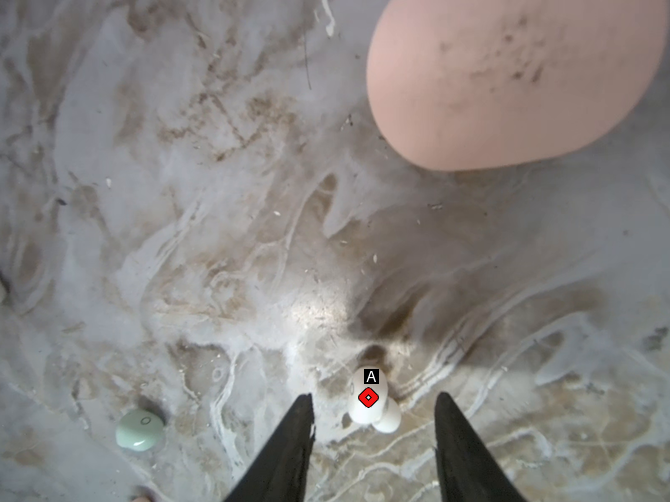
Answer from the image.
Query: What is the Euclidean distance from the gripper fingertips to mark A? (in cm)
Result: 1.6
